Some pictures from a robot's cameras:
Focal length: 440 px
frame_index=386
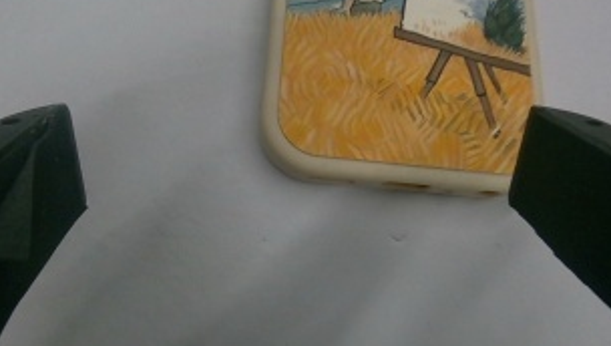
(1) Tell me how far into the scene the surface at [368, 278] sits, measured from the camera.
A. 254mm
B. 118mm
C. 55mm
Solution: B
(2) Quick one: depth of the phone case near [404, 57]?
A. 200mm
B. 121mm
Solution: B
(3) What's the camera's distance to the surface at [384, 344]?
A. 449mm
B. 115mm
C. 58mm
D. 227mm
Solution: B
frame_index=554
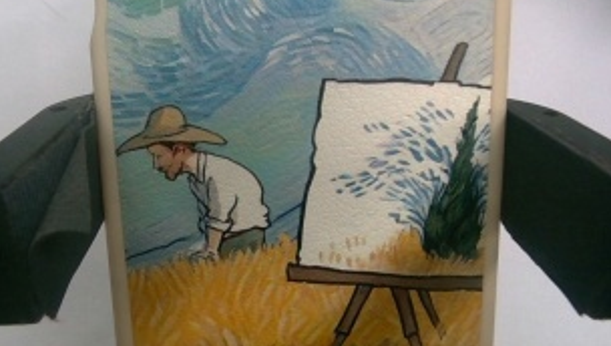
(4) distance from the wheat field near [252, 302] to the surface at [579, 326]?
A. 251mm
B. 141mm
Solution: B
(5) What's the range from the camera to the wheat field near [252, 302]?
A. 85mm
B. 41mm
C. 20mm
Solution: A
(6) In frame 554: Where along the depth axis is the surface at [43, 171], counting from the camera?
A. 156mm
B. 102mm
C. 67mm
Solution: C
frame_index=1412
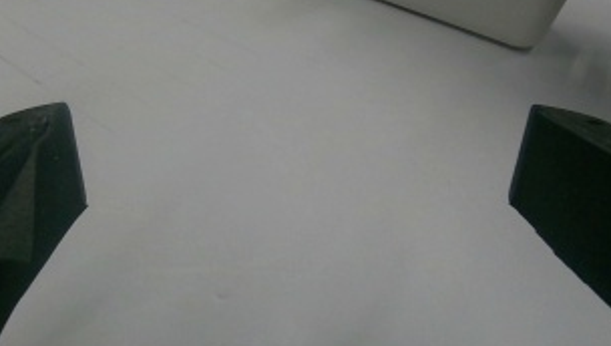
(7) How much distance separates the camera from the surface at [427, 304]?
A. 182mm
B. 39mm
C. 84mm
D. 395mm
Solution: A
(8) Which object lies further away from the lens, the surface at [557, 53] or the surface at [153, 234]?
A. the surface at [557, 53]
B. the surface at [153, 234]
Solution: A
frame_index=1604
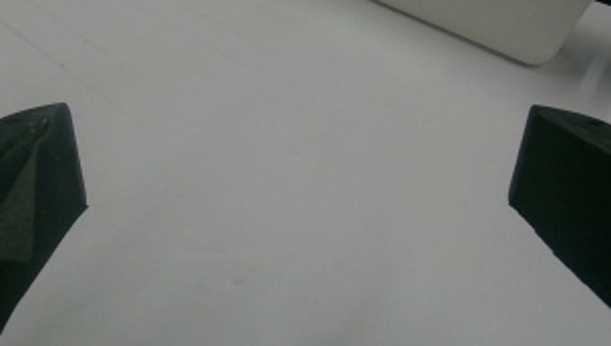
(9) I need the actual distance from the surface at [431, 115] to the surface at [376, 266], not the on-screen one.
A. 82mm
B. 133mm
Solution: B
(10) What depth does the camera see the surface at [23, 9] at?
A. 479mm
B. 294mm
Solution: B
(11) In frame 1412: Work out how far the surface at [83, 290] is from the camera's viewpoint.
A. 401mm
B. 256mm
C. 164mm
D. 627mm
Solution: C
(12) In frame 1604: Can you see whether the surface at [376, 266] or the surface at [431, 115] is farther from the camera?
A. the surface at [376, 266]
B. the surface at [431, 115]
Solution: B
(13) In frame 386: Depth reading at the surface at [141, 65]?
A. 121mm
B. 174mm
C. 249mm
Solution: A
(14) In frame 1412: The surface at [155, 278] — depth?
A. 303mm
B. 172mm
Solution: B
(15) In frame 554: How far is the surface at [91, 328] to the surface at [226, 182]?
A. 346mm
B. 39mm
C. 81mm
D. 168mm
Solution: C
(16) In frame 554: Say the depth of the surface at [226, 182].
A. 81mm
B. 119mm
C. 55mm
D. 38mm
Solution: A
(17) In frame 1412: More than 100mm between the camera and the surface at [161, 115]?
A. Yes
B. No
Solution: A
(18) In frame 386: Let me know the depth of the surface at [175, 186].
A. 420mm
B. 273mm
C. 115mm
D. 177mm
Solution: C
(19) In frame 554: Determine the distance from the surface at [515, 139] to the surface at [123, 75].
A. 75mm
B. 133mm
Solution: A
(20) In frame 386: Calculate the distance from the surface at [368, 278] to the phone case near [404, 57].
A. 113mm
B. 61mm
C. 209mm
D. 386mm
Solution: B
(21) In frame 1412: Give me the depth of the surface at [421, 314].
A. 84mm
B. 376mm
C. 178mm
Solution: C
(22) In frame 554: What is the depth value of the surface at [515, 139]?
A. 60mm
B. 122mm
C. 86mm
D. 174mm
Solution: C
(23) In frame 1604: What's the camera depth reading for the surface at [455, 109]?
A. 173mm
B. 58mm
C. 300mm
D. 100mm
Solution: C
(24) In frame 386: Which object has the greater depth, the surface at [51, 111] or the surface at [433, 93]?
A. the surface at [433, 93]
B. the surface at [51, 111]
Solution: A
